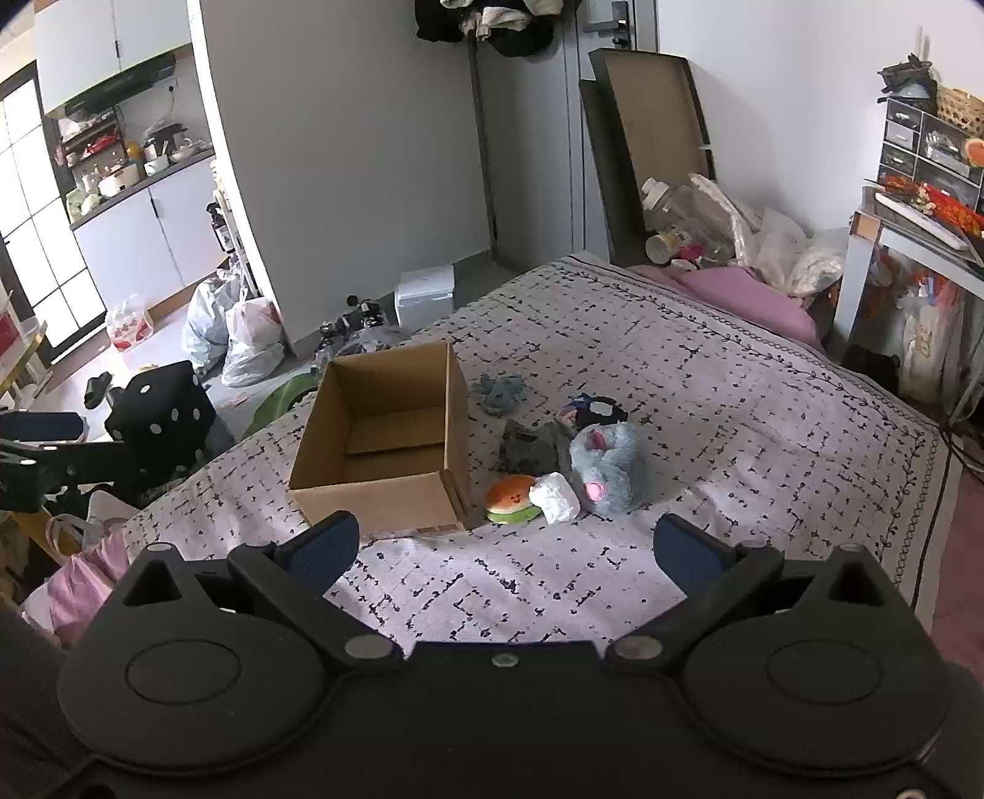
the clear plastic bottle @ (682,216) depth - 83 cm
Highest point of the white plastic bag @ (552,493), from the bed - 5 cm
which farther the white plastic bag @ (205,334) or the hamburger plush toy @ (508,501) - the white plastic bag
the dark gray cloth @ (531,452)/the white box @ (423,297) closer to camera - the dark gray cloth
